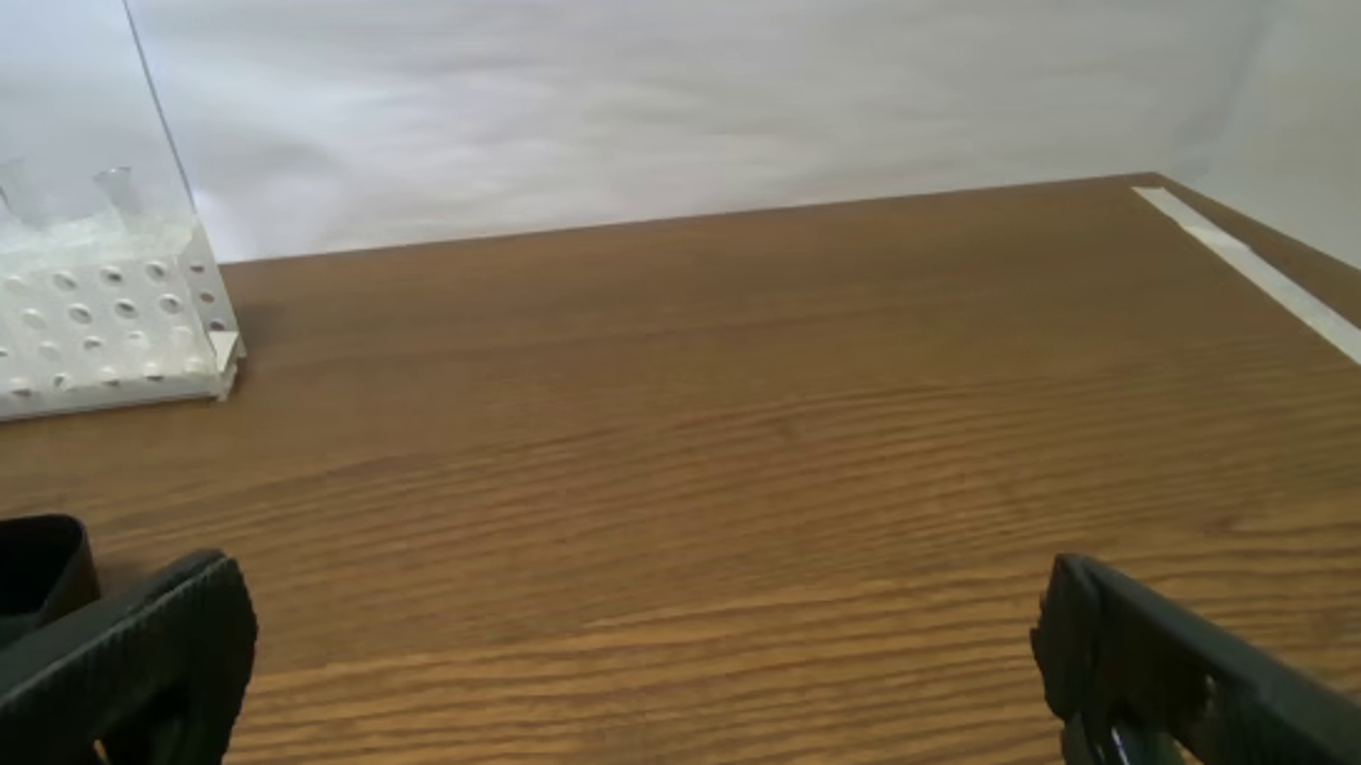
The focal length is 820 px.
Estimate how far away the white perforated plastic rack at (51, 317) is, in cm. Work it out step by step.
Actual span ≈ 10.1 cm
Opposite edges: (27, 223), (50, 411)
Apparent span = sqrt((50 - 27)^2 + (411 - 223)^2) = 189 px
Depth = focal length * actual span / apparent span = 820 * 10.1 / 189 = 43.8 cm
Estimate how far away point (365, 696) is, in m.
0.286
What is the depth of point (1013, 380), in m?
0.440
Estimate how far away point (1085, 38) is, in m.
0.621
